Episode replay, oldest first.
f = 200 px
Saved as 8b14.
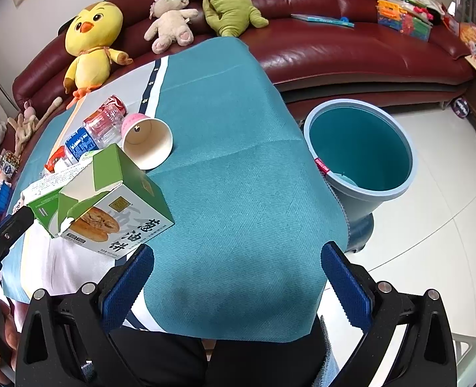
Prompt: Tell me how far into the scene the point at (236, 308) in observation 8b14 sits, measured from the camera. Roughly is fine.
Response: I'd say 7 inches.

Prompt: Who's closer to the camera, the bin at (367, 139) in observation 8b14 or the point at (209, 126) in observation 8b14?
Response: Closer: the point at (209, 126) in observation 8b14

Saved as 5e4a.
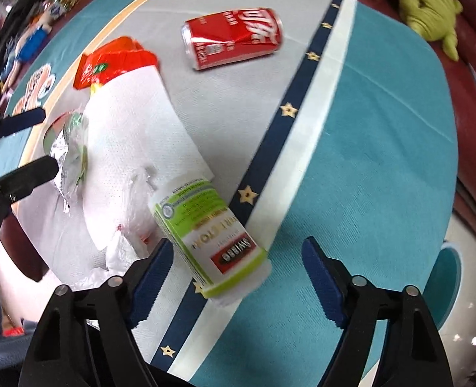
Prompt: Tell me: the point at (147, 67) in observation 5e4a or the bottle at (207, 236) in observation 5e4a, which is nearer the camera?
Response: The bottle at (207, 236) in observation 5e4a is closest.

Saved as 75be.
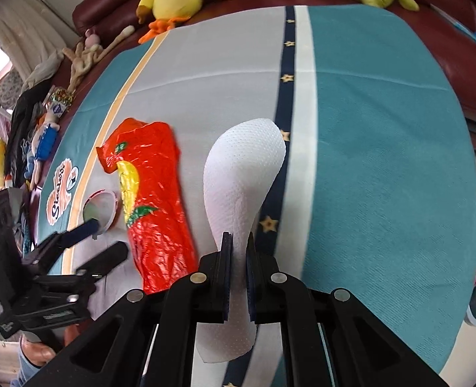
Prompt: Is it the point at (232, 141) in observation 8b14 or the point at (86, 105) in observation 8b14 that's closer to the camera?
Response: Going with the point at (232, 141) in observation 8b14.

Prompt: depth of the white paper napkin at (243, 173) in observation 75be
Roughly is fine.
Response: I'd say 5 inches.

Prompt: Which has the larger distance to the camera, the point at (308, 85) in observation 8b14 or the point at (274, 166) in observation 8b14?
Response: The point at (308, 85) in observation 8b14 sits farther back.

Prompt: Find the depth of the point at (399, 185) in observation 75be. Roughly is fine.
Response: It's 6 inches away.

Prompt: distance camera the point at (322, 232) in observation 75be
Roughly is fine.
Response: About 6 inches from the camera.

